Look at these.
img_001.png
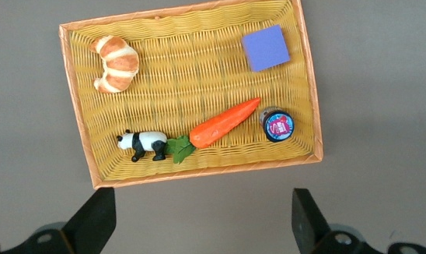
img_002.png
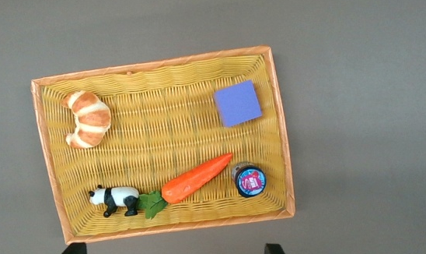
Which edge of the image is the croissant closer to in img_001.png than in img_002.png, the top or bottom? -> Top
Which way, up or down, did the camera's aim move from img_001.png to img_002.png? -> Up
